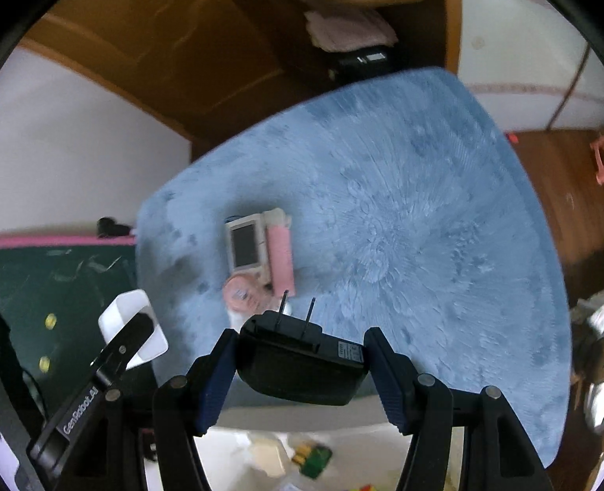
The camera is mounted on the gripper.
From the viewpoint of this photo, the black adapter at 300,365 is 95 mm away.
The camera sees the pink case at 282,263 at a depth of 274 mm.
In this image, the depth of the spot at 117,191 is roughly 778 mm.
